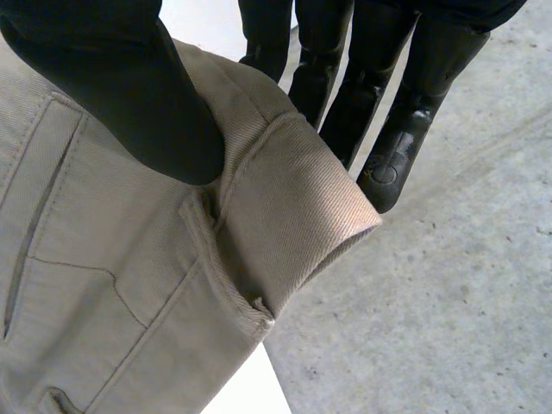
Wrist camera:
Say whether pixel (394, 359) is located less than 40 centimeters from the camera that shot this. No.
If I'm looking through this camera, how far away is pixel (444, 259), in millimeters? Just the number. 640
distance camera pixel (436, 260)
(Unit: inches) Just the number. 25.4
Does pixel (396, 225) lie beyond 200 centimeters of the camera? No.
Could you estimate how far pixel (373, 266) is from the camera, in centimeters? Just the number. 68.6
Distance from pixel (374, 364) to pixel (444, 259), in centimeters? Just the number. 23.8
